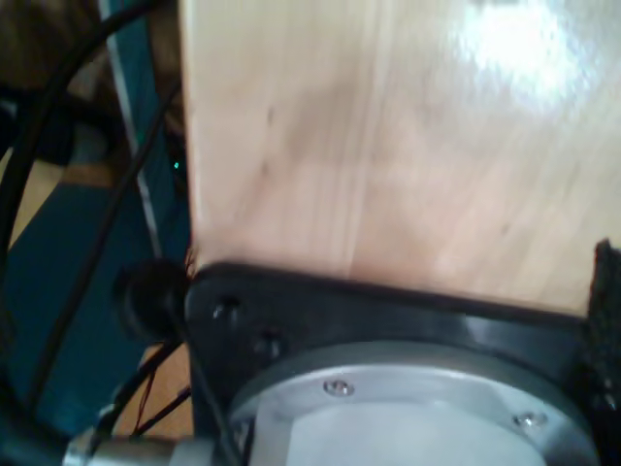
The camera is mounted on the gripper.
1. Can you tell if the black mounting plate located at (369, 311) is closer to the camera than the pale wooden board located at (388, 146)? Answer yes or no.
No
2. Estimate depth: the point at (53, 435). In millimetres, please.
185 millimetres
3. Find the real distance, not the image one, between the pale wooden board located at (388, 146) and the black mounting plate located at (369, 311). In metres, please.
0.05 metres
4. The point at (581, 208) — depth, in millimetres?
139 millimetres
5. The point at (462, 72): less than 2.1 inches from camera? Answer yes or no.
No
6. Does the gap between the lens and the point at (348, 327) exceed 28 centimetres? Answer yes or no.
No
